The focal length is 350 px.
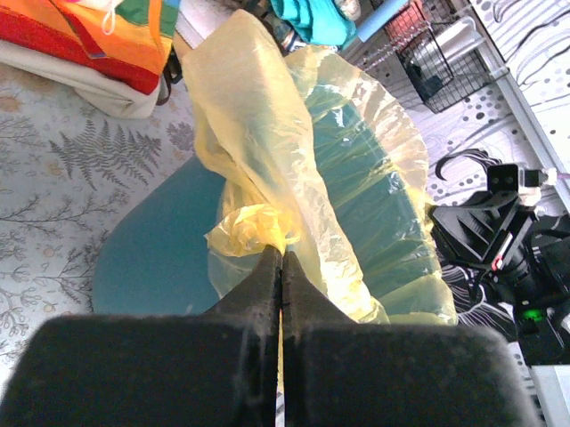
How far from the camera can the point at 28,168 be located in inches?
14.06

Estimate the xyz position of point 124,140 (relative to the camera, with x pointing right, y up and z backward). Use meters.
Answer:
(-0.219, 0.108, -0.469)

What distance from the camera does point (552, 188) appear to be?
0.700m

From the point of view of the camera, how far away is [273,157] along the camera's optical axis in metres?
0.164

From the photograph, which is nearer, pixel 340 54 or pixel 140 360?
pixel 140 360

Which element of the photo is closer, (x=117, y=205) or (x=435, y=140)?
(x=117, y=205)

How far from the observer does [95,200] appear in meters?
0.403

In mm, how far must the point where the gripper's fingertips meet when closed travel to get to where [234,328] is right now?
112

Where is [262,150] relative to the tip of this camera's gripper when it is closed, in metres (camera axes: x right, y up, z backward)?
(-0.009, 0.048, -0.016)

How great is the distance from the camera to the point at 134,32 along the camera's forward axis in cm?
50.2

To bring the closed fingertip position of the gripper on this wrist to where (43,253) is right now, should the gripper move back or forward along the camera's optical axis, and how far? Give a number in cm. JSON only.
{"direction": "forward", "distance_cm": 18.8}

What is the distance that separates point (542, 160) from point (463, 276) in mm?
298

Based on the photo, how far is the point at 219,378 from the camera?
32mm

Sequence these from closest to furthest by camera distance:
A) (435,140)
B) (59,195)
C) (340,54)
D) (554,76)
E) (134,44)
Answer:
(59,195), (134,44), (340,54), (554,76), (435,140)

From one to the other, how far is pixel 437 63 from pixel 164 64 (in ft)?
1.643

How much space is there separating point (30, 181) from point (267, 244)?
0.336 metres

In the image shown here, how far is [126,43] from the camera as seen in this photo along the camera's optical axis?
0.468 m

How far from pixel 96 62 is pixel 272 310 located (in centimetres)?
45.4

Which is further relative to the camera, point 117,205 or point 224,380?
point 117,205

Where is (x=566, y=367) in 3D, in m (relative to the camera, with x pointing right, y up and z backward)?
(0.586, -0.309, -0.708)

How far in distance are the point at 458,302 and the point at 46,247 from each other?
2.717 feet

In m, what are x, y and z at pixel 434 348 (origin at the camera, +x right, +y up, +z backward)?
(0.014, -0.012, -0.033)

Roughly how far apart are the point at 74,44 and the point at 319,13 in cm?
33.1

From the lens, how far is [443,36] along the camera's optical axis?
651mm

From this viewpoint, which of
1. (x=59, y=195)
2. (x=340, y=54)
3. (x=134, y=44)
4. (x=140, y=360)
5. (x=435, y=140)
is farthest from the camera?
(x=435, y=140)

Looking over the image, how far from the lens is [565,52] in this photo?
674 mm

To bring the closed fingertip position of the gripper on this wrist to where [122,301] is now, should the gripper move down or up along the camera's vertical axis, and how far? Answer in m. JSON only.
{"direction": "down", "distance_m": 0.054}
